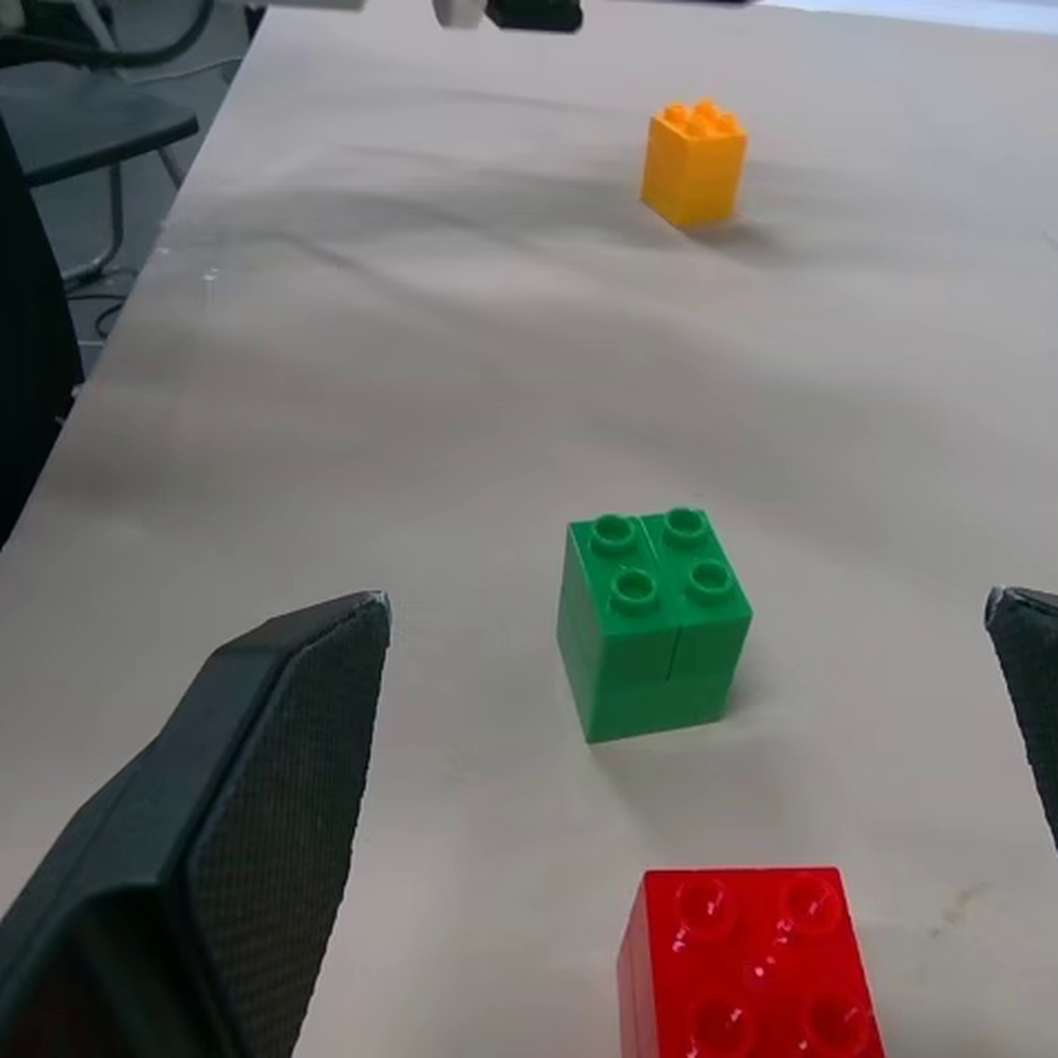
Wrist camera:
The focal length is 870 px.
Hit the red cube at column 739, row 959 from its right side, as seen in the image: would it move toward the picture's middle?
yes
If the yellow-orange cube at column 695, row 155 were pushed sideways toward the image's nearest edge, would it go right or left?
right
